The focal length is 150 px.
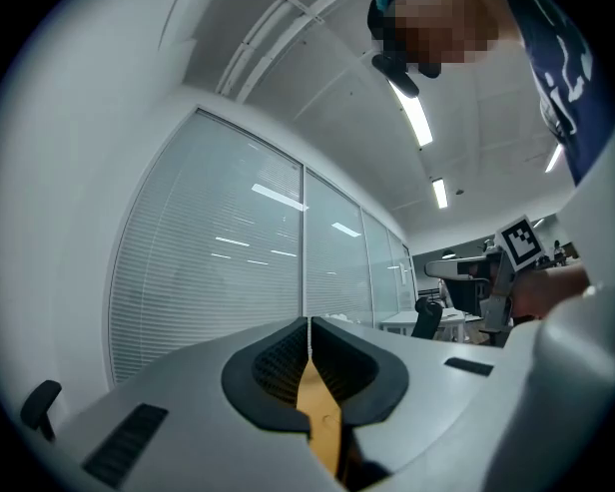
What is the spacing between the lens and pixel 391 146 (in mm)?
2165

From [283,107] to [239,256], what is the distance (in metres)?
1.845

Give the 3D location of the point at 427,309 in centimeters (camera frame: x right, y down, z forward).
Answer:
(108.0, 57.5, 108.3)

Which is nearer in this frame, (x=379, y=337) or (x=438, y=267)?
(x=379, y=337)

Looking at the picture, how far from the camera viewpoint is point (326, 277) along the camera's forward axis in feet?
4.089

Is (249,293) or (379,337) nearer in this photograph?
(379,337)

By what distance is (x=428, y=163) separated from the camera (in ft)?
7.849

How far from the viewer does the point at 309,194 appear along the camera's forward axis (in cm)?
137.0

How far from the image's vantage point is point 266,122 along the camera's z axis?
1.177 m

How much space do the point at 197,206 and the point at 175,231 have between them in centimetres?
17.8

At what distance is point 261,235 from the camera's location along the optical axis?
936 mm

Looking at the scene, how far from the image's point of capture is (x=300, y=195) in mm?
1273

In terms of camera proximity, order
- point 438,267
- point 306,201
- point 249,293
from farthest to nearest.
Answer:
1. point 306,201
2. point 249,293
3. point 438,267

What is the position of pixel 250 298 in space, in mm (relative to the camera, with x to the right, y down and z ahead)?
(-322, 297, 792)

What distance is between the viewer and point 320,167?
1.615m

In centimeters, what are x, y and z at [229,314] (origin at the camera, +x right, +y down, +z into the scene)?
(-40.6, 35.7, 69.3)

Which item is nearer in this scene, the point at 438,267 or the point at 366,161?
the point at 438,267

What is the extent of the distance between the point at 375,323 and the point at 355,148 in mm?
2717

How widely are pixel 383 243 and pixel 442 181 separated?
62.42 inches

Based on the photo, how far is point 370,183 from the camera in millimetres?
2771

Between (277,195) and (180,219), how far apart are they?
672 millimetres

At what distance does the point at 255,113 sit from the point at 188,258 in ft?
4.581

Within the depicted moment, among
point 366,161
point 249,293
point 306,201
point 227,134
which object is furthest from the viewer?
point 366,161
